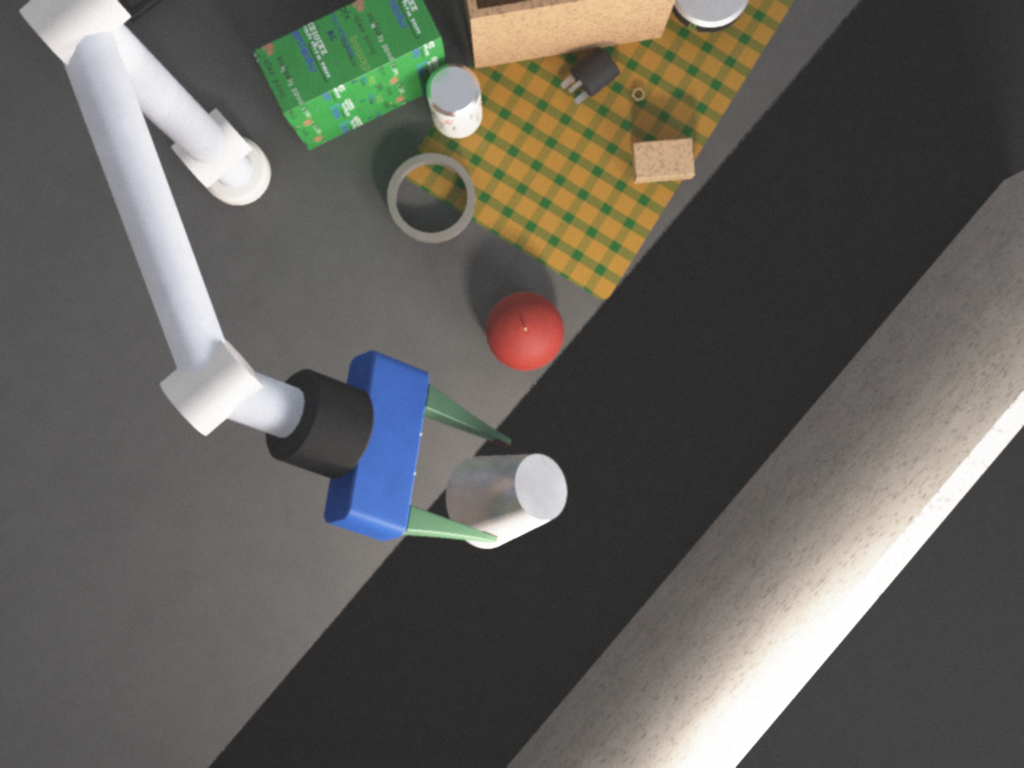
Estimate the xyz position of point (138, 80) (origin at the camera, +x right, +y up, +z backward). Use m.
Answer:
(-0.293, 0.238, -1.354)

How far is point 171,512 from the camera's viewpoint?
1.82 metres

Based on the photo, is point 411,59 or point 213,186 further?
point 213,186

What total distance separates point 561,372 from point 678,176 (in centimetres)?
92.7

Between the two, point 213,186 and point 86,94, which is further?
point 213,186

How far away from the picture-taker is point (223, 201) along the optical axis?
181.6 cm

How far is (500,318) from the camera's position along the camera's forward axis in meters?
1.76

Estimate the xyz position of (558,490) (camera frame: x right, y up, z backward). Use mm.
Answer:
(39, -89, -1448)

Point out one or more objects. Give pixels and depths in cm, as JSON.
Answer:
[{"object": "box", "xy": [662, 160], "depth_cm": 179.4}]

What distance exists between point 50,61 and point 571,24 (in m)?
0.56

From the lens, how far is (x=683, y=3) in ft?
5.90

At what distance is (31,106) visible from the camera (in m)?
1.83

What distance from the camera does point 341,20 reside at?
162.2cm

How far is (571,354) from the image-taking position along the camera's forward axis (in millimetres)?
2702

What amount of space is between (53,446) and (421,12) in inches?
23.99

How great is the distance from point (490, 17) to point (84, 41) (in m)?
0.50

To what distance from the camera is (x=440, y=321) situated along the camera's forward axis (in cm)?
182.4

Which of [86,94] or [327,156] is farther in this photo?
[327,156]
